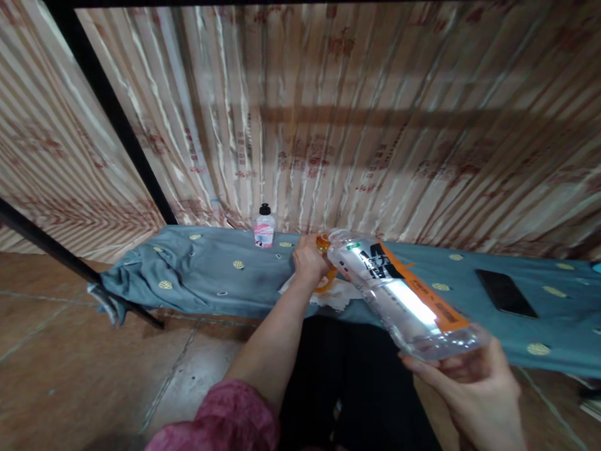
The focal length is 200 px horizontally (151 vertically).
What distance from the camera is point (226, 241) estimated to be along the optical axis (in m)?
0.633

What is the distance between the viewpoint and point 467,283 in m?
0.618

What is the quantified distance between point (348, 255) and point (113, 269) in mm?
617

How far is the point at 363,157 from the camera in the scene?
857 millimetres

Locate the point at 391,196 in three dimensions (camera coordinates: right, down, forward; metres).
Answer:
(0.421, -0.177, 1.019)

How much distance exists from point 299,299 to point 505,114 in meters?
0.977

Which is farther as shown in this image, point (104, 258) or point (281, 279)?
point (104, 258)

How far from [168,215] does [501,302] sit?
56.20 inches

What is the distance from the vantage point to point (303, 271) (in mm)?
355

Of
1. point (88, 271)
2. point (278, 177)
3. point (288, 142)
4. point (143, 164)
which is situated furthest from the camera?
point (278, 177)

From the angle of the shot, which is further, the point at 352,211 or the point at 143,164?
the point at 352,211

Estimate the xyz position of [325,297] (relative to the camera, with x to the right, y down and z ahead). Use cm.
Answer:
(5.7, 23.1, 49.0)

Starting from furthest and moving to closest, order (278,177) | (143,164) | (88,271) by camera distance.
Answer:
(278,177)
(143,164)
(88,271)

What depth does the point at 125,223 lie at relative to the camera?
129.1 cm

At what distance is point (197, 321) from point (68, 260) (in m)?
0.613

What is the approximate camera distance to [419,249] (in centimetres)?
72.2

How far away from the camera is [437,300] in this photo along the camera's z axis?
22.7 centimetres

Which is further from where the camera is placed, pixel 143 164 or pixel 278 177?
pixel 278 177

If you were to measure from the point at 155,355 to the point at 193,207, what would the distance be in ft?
3.137

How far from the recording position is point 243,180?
3.128 feet

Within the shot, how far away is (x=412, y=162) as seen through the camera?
2.981 ft

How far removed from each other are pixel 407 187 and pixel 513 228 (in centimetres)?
63.4

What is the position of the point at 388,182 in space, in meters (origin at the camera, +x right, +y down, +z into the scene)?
(0.388, -0.255, 0.974)
